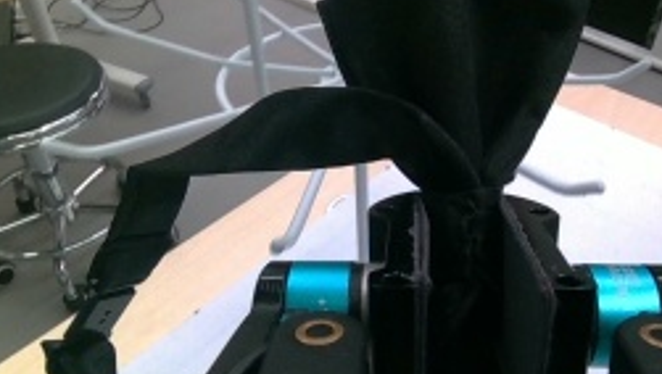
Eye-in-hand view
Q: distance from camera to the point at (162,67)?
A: Close to 1940 mm.
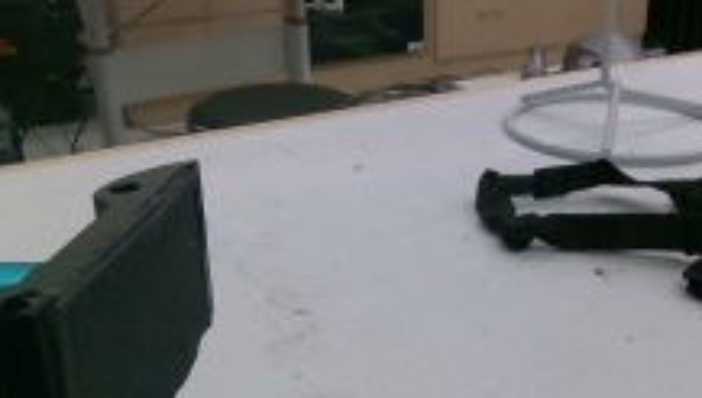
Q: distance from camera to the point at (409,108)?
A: Close to 480 mm.
